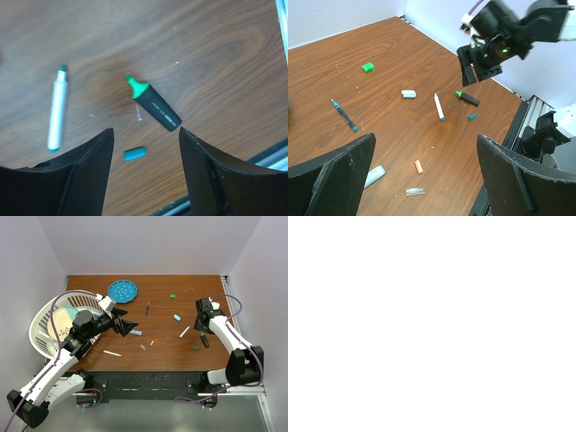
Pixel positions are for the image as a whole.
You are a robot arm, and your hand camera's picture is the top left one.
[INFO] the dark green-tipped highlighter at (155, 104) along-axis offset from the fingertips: 0.07 metres
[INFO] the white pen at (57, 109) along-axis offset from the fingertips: 0.05 metres
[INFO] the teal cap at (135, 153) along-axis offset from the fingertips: 0.03 metres
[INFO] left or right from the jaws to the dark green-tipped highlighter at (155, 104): right
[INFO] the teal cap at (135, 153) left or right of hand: left
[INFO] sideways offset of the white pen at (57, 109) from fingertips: left by 0.11 metres
